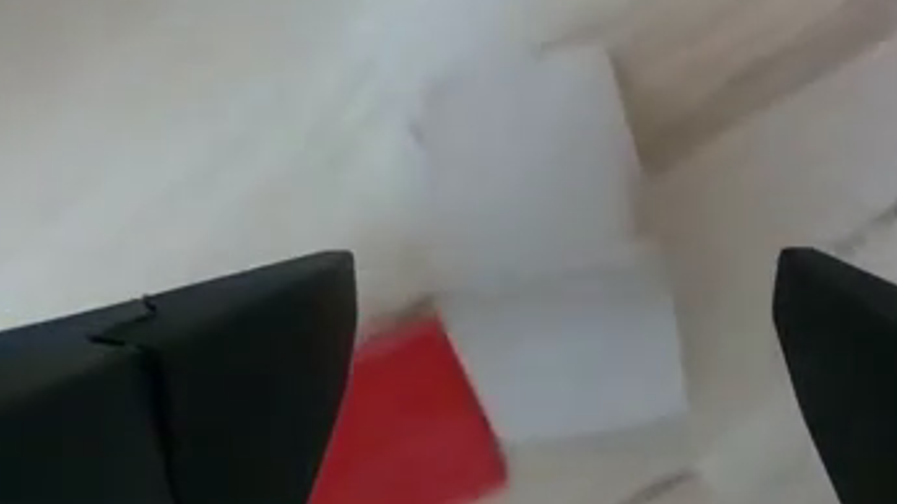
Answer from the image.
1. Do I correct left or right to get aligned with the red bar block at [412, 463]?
left
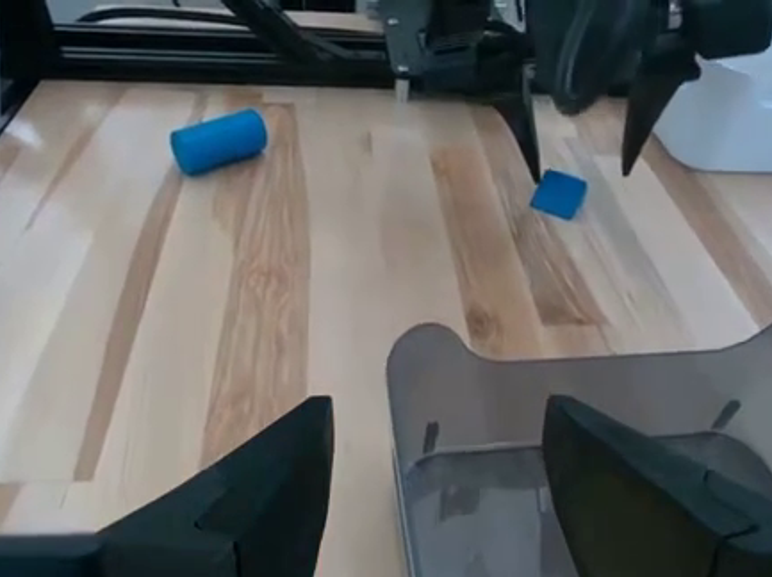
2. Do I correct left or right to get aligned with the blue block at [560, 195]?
right
